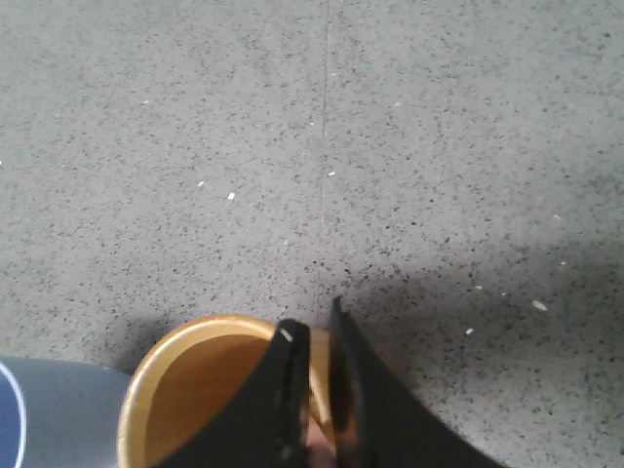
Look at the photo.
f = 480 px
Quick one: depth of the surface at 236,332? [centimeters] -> The depth is 17.7 cm.
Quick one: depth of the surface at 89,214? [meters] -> Maybe 0.386 m.
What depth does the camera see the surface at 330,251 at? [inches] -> About 12.0 in.
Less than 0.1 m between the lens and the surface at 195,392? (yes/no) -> no
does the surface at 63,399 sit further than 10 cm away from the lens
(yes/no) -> yes
